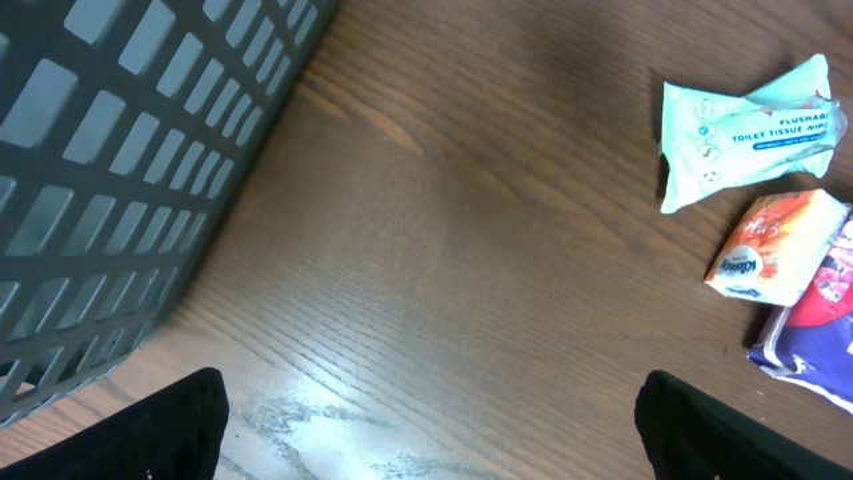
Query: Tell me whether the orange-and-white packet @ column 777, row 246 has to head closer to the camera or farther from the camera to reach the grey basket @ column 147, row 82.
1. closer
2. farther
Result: 1
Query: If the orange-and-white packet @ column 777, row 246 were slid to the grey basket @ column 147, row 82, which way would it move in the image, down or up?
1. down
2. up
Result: 2
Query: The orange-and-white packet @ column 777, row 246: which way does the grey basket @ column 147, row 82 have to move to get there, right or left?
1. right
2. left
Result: 1
